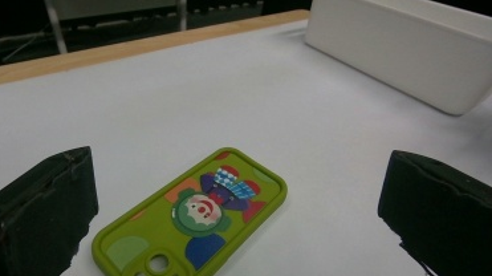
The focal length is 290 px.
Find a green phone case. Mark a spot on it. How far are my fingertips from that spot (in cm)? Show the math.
Where the fingertips would meet: at (235, 168), depth ≈ 11.4 cm
Green phone case: at (166, 244), depth ≈ 19.9 cm
Forward = object depth - fingertip depth = 19.9 - 11.4 = 8.5 cm
Right of the fingertips ≈ -4.0 cm
Down from the fingertips ≈ 5.9 cm
Straight-line distance = √(forward² + right² + down²) = √(8.5² + (-4.0)² + 5.9²) = 11.1 cm
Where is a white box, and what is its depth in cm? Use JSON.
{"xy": [417, 41], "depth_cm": 35.8}
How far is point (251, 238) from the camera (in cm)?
21.9
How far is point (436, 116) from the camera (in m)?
0.36
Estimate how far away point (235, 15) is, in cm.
247.1
